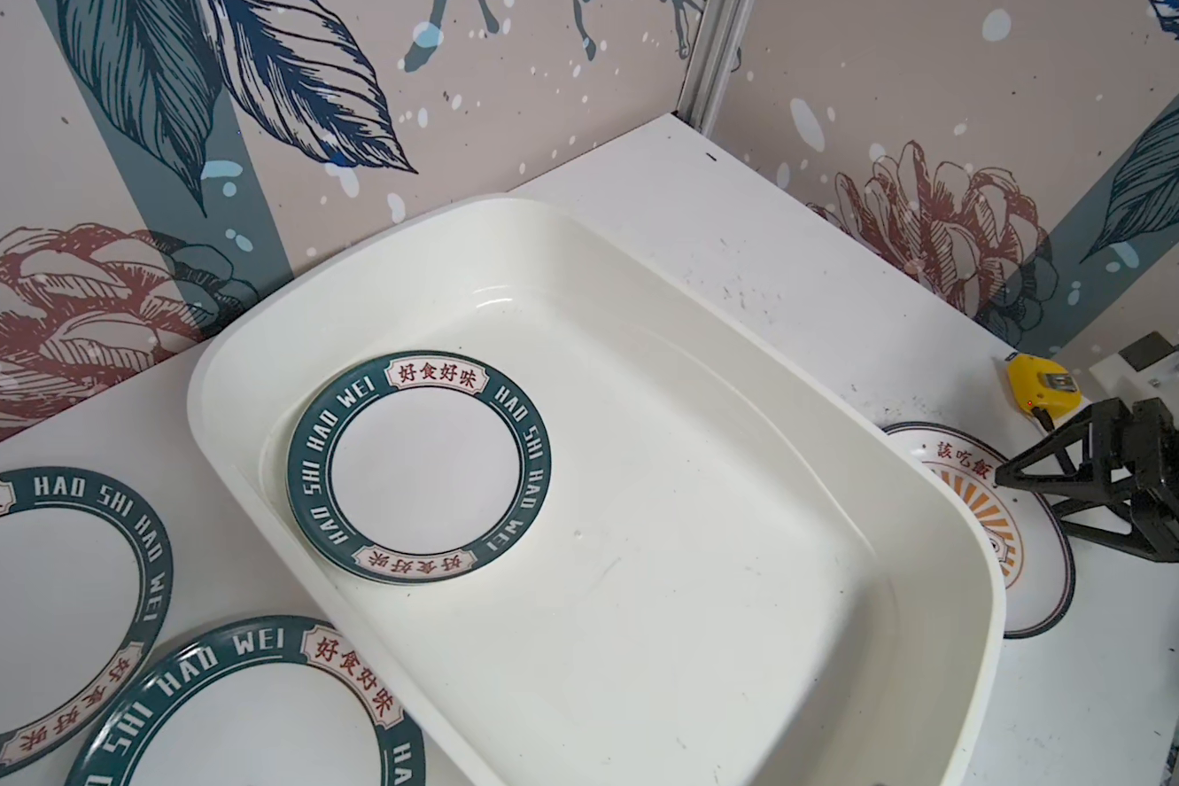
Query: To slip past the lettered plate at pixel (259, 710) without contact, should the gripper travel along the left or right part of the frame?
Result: right
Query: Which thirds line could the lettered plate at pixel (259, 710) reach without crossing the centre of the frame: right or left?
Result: left
